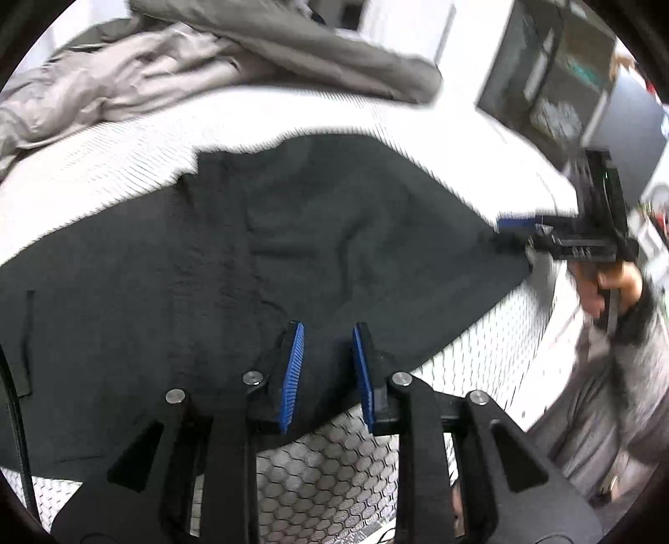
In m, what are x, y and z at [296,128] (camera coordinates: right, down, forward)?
(-0.059, -0.283, 0.442)

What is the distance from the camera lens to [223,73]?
1.629 ft

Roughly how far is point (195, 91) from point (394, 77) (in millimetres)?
539

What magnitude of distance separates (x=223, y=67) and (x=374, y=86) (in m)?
0.42

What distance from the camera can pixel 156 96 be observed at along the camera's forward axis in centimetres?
41.3

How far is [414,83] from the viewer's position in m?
0.56

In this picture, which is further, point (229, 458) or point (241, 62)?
point (241, 62)

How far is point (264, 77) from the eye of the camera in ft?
1.93

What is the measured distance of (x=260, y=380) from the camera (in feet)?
0.26

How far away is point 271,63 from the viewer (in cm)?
55.2

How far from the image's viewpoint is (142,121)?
39.7 centimetres

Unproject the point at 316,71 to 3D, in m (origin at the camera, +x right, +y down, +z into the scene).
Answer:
(-0.030, -0.543, 0.536)

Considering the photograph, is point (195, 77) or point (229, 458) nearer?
point (229, 458)

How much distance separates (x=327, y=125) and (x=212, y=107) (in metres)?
0.28

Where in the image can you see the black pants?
(293, 234)

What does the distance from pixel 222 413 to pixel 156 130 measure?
55.7 centimetres

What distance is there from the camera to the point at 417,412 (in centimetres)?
6.3

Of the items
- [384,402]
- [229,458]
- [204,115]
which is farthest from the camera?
[204,115]
